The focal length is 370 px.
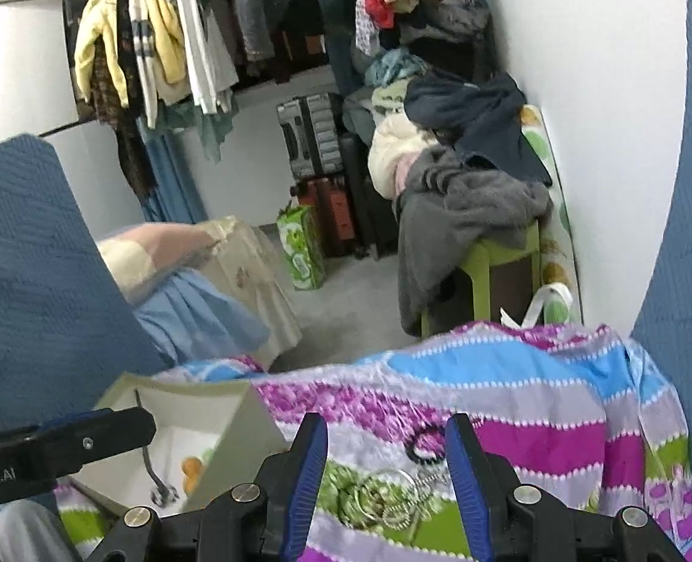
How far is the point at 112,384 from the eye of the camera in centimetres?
48.3

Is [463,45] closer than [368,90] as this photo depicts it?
Yes

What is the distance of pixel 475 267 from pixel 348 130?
111.2 cm

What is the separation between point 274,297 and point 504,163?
739 mm

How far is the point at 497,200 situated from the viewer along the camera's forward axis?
27.51 inches

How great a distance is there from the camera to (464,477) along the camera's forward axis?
86 millimetres

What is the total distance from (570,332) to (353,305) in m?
1.098

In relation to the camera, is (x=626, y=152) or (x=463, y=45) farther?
(x=463, y=45)

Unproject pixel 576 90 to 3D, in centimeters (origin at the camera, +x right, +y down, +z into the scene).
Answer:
(47.7, -43.4, 61.3)

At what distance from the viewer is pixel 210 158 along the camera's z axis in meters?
1.824

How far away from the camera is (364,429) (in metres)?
0.404

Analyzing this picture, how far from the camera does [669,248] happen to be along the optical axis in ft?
0.975

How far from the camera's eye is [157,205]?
8.256 feet

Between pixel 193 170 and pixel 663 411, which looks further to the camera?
pixel 193 170

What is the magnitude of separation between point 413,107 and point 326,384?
3.231 ft

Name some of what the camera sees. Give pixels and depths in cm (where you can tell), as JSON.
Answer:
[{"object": "hanging clothes rail", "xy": [160, 34]}, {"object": "box", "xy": [239, 445], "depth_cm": 33.3}, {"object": "green bag", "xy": [299, 245], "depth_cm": 161.5}]

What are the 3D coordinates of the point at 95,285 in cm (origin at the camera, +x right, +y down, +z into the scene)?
(-39.4, -0.6, 48.9)

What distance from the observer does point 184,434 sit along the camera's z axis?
0.476 m
